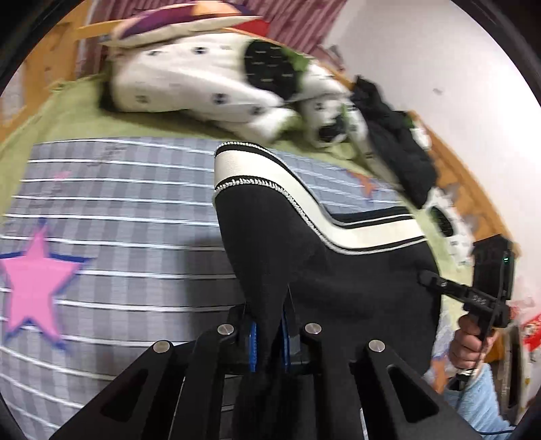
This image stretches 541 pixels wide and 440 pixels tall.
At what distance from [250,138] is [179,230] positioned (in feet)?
0.97

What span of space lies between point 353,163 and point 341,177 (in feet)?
0.79

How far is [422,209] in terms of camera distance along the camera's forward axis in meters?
0.85

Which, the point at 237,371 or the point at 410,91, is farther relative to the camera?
the point at 410,91

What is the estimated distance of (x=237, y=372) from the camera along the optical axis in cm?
6.7

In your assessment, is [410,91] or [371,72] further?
[371,72]

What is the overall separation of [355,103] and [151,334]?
1.07 metres

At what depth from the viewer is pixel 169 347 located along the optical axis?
0.06 m

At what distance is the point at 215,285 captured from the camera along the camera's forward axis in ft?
0.76

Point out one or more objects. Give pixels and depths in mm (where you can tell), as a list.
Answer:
- grey checked blanket (135, 210): 236 mm
- white spotted quilt (202, 81): 299 mm
- light blue sleeve (473, 399)
- black pants (304, 257)
- pink star (34, 281)

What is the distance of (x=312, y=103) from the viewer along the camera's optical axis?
449 millimetres

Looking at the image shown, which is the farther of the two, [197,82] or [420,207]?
[420,207]

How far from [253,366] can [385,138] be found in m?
0.88

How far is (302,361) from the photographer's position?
6.6 cm

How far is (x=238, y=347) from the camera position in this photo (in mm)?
74

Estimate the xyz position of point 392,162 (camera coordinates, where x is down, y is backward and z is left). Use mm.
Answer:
(-278, -659, -480)

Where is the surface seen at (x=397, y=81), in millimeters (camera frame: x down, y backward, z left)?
(-1284, -1116, -1088)

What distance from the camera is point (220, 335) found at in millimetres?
75
